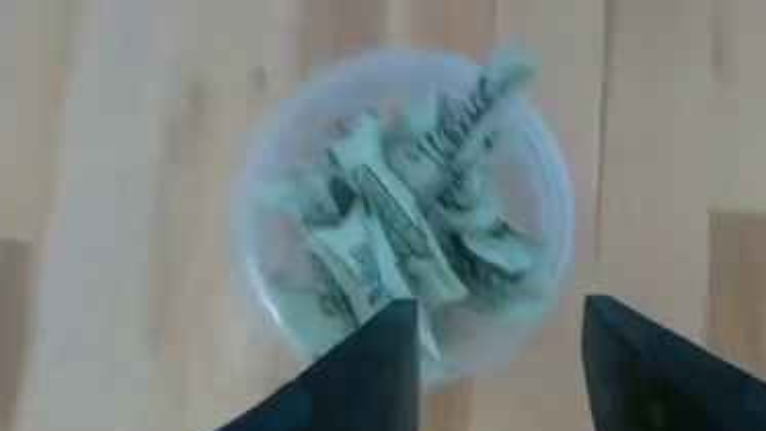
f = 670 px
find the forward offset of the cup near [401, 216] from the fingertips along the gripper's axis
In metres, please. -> Projected onto the approach axis, the distance from the fingertips to the cup near [401, 216] comes to 0.082 metres.
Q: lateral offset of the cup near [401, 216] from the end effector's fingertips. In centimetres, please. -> Measured left/right from the fingertips, the cup near [401, 216] sits 2.4 centimetres left.
